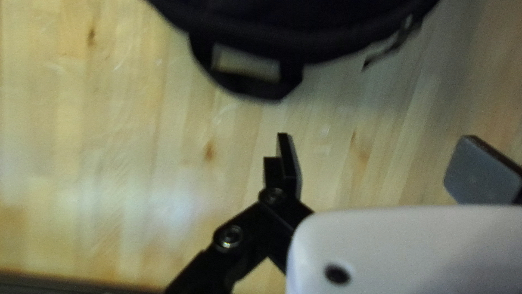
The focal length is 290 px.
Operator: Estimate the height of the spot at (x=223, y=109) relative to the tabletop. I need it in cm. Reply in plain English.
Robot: It's 0.0 centimeters up.
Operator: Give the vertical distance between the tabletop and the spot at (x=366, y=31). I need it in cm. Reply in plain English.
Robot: Its height is 12.2 centimeters.
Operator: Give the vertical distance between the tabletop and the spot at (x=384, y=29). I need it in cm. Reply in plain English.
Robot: It's 12.4 centimeters up.
